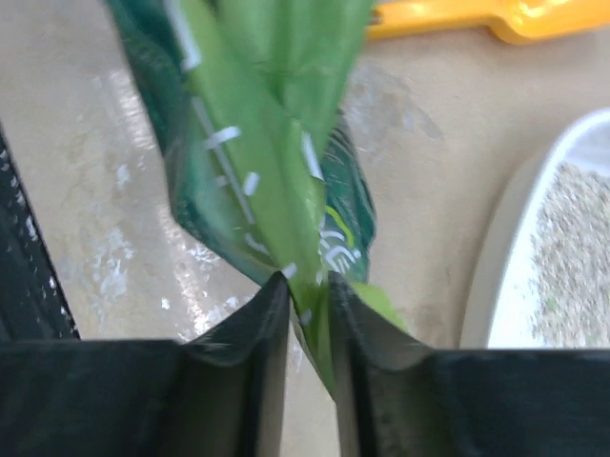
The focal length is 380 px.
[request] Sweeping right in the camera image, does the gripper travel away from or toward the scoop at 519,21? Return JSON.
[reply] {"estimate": "toward"}
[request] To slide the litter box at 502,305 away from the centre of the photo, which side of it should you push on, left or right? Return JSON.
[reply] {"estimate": "left"}
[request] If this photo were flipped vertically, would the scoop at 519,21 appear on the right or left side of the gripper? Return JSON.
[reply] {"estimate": "right"}
